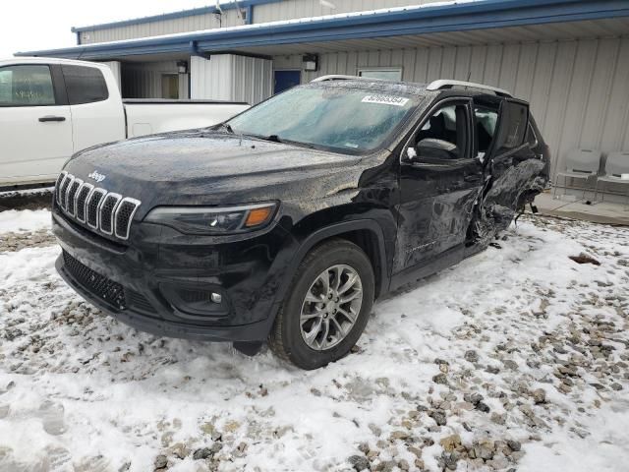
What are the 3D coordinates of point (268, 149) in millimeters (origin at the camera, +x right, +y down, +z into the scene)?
(-297, -558, 3191)

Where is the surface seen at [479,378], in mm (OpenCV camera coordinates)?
(1051, 907, 3139)

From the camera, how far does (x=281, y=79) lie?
1356 cm

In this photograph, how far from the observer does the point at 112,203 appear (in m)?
2.62

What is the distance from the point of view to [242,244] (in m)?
2.45

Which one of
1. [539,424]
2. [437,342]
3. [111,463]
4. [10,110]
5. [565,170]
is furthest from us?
[565,170]

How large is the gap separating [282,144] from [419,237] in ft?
3.89

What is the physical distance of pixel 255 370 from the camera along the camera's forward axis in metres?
3.02

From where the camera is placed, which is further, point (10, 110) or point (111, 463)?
point (10, 110)

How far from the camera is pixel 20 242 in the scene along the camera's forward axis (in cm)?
513

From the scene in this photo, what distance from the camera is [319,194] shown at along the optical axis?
9.05ft

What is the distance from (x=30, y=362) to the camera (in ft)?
9.86

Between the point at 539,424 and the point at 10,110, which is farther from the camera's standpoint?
the point at 10,110

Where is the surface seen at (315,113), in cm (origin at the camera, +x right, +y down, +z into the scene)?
(1, -95, 383)

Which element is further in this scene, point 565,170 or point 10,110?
point 565,170

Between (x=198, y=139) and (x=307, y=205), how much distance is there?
1256 millimetres

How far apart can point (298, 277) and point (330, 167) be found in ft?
2.28

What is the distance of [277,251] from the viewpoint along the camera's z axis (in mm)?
2543

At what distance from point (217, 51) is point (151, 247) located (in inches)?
466

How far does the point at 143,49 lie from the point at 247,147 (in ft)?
44.6

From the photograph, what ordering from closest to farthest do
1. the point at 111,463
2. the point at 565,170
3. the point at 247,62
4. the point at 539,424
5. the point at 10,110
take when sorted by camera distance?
1. the point at 111,463
2. the point at 539,424
3. the point at 10,110
4. the point at 565,170
5. the point at 247,62

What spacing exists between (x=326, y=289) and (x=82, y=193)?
5.05 ft

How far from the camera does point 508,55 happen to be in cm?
959
